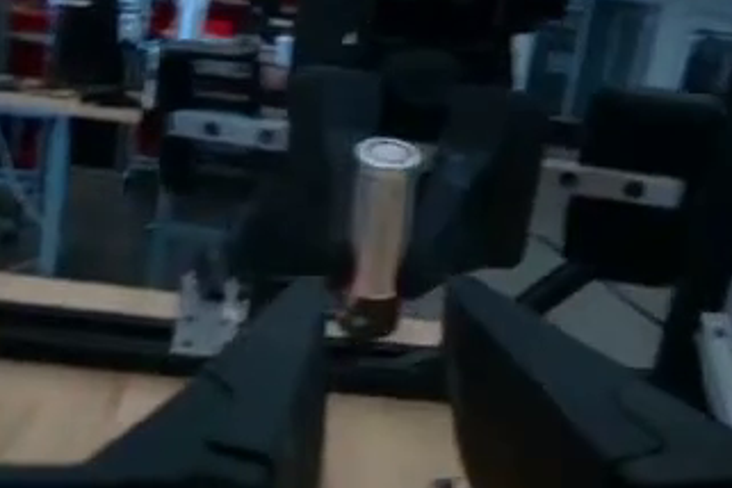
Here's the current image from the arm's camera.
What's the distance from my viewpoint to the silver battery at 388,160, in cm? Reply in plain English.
The distance from the camera to the silver battery at 388,160 comes out to 16.2 cm.
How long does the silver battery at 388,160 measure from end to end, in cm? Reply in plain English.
The true length of the silver battery at 388,160, not its pixel size, is 3.8 cm.
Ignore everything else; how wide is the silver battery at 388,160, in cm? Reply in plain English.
In reality, the silver battery at 388,160 is 1.3 cm wide.
